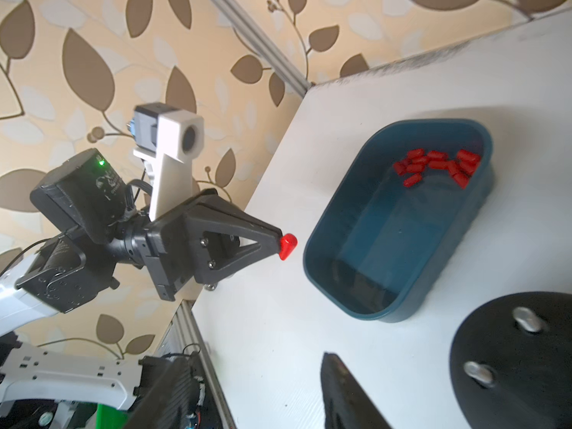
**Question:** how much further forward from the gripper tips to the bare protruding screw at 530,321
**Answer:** Looking down the gripper's axis, the fingertips are behind the bare protruding screw at 530,321 by 52 mm.

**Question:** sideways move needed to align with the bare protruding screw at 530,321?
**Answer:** Compared with the fingertips, the bare protruding screw at 530,321 sits off to the side by 165 mm right.

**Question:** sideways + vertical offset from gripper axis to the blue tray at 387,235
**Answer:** To line the gripper up with the blue tray at 387,235 in its own frame, it should move 196 mm right and 93 mm down.

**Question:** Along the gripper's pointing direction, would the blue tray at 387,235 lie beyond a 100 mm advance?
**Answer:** Yes.

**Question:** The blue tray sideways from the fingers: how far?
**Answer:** With respect to the gripper tips, the lateral displacement of the blue tray is 196 mm right.

